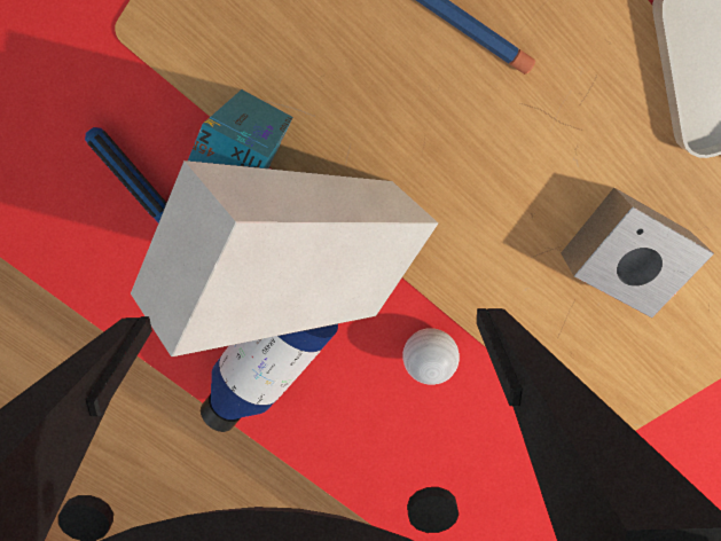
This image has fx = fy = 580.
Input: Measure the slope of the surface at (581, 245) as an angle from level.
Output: About 90 degrees.
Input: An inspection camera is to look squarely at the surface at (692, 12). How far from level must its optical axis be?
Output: About 90 degrees.
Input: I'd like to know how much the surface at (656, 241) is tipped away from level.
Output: About 0 degrees.
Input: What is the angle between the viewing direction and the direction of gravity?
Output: About 29 degrees.
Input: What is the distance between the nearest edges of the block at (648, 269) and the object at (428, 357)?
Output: About 0.093 meters.
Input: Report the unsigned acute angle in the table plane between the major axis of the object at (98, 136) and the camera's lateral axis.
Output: About 56 degrees.
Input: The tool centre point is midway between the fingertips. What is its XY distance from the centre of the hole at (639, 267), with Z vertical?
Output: About 0.195 meters.
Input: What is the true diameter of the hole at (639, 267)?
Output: About 0.027 meters.
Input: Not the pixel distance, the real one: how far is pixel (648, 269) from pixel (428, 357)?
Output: About 0.151 meters.
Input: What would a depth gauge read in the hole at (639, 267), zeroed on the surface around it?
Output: About 0.018 meters.
